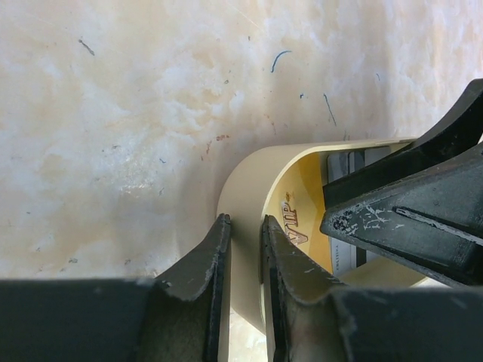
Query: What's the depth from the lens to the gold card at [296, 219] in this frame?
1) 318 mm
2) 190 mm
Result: 2
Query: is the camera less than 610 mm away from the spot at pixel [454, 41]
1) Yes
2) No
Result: 1
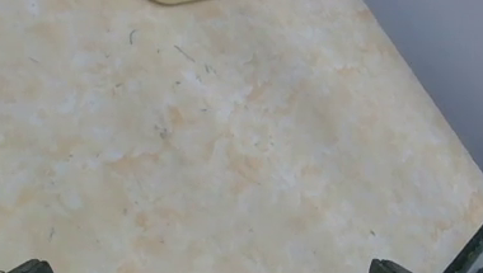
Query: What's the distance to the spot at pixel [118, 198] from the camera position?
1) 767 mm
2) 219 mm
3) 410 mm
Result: 3
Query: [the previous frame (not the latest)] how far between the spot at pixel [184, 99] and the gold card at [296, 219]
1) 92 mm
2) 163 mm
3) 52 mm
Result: 1
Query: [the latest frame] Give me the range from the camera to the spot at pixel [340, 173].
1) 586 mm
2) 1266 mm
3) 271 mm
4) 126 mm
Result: 1
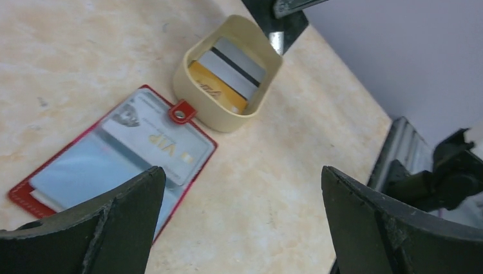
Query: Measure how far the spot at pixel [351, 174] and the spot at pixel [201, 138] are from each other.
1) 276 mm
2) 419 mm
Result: 1
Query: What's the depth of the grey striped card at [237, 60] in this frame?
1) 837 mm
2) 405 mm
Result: 2
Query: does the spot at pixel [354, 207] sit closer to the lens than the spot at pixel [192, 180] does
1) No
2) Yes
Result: 2
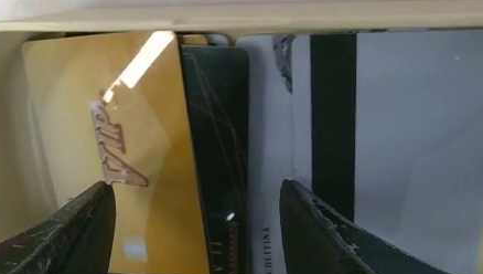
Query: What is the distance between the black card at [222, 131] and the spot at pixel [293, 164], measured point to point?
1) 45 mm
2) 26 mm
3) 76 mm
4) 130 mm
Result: 2
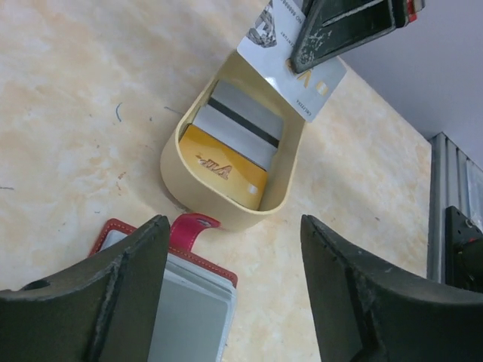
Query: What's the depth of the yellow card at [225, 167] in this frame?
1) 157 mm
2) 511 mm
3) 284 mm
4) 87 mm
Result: 3
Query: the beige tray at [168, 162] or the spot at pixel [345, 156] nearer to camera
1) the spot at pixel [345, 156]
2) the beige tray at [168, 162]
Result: 2
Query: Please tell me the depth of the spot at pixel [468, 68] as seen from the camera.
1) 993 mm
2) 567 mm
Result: 2
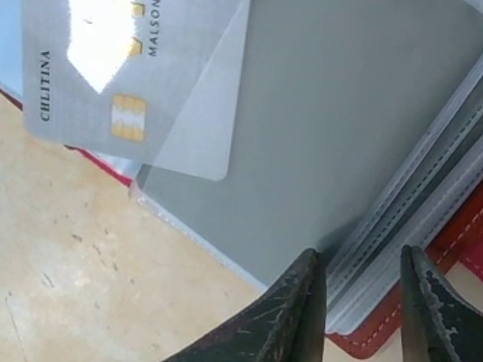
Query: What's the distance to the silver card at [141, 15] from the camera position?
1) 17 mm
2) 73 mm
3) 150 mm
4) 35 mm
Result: 3
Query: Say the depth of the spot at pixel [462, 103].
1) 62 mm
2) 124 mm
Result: 2
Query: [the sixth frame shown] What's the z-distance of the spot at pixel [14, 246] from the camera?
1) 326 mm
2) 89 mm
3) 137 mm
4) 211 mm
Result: 4
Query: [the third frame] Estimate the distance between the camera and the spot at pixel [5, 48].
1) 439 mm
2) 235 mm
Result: 2
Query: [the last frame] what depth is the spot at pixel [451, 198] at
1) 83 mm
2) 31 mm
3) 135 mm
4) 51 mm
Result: 3
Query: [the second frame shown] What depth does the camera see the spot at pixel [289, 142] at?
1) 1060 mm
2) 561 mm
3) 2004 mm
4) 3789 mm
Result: 2
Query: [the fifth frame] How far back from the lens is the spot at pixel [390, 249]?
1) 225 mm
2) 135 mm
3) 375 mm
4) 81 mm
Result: 3
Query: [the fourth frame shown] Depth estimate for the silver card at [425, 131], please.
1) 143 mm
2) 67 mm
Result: 1
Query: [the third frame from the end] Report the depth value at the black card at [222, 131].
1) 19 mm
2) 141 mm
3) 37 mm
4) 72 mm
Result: 2
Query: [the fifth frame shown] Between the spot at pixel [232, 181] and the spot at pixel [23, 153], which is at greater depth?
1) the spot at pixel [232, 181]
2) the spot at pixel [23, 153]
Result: 1
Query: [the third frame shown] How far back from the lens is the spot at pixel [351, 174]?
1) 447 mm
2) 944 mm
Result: 1
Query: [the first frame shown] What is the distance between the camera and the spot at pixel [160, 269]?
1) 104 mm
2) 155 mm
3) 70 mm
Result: 2
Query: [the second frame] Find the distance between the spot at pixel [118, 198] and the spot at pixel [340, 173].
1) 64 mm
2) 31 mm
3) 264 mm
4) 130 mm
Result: 3
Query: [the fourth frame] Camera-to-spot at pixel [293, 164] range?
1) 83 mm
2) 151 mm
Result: 2
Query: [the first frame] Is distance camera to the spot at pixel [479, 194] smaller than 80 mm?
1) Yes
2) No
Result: 2
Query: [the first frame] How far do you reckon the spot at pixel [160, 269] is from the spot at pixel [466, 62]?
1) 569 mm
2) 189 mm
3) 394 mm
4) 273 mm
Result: 3
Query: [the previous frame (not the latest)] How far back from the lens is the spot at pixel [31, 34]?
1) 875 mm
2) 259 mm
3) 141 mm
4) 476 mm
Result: 2
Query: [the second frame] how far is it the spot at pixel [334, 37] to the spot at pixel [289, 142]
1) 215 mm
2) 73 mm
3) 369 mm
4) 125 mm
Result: 1
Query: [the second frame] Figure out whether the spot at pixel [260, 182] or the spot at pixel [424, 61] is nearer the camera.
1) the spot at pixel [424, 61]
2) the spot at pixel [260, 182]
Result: 2
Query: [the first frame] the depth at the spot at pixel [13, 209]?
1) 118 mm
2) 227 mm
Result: 1
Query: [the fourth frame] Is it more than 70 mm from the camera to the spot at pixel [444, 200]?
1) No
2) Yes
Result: 2
